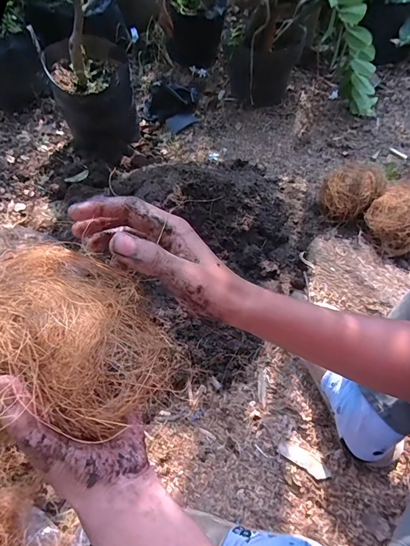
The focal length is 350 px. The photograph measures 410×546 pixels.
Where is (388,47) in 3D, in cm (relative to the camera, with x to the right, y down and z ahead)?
(57.2, -70.2, 109.7)

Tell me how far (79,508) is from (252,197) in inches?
24.43

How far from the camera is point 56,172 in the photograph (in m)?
0.91

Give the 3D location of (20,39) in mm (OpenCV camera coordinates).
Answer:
(-537, -683, 1027)

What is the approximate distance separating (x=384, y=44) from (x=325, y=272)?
0.88 m

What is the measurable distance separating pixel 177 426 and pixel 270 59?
0.91 m

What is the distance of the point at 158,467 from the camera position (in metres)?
0.56

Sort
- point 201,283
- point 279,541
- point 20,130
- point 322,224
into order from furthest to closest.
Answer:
1. point 20,130
2. point 322,224
3. point 279,541
4. point 201,283

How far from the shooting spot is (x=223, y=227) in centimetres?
71.3

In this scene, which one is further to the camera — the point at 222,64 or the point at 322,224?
the point at 222,64

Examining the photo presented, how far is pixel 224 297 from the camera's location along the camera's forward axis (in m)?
0.28

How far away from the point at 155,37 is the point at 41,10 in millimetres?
485

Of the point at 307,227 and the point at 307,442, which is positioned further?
the point at 307,227

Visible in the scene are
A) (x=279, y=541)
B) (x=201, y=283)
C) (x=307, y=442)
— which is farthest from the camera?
(x=307, y=442)

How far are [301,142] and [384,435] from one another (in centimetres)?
73.9

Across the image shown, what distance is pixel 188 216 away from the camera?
0.72 metres

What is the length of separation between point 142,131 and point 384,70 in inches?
31.20

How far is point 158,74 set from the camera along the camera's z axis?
46.63 inches

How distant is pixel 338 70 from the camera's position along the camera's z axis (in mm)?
1144

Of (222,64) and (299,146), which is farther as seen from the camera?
(222,64)

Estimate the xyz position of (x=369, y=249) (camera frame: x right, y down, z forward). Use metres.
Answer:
(0.319, -0.046, 0.685)

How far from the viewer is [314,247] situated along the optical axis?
2.315 ft

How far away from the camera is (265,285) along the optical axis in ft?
2.21
